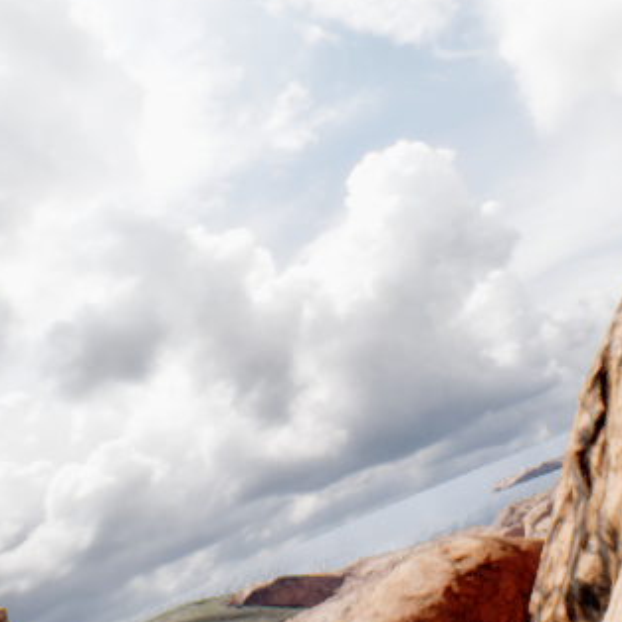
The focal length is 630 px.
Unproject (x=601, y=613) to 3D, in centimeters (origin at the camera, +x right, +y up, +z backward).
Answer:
(783, -787, -1764)

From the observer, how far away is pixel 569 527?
64.8 feet

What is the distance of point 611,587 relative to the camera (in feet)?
56.8

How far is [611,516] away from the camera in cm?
1727

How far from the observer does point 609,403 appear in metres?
18.4

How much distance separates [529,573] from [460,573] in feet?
8.90

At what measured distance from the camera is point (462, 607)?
82.2 feet

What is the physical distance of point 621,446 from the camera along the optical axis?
1725 centimetres

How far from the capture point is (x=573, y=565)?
18.7 meters

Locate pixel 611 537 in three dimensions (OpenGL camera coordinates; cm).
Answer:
(806, -587, -1729)

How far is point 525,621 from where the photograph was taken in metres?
24.8

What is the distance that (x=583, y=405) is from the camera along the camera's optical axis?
65.0ft

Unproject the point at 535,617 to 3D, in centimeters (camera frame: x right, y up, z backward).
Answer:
(693, -905, -2023)
